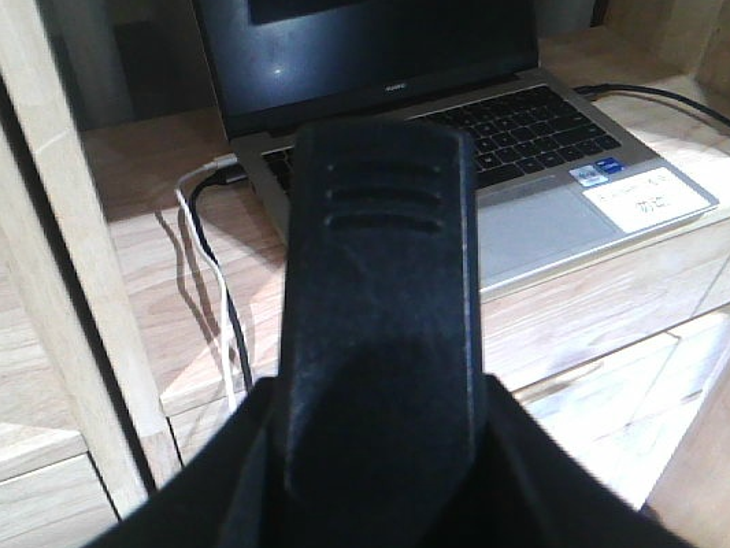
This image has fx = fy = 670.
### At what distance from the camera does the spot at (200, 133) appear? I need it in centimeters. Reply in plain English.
The estimated depth of the spot at (200, 133) from the camera is 57.0 cm.

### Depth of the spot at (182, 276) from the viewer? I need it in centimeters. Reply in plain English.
The camera sees the spot at (182, 276) at a depth of 45.2 cm.

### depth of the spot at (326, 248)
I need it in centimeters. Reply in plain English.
The camera sees the spot at (326, 248) at a depth of 10.4 cm.

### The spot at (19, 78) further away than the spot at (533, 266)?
no

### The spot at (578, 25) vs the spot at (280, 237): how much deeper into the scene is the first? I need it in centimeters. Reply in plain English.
Subtracting the depth of the spot at (280, 237) from that of the spot at (578, 25) gives 34.7 cm.

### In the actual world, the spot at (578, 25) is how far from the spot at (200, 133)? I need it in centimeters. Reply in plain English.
The spot at (578, 25) and the spot at (200, 133) sit about 51.3 cm from each other.

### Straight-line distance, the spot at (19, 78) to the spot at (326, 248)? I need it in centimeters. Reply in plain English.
The straight-line distance between the spot at (19, 78) and the spot at (326, 248) is 19.3 cm.

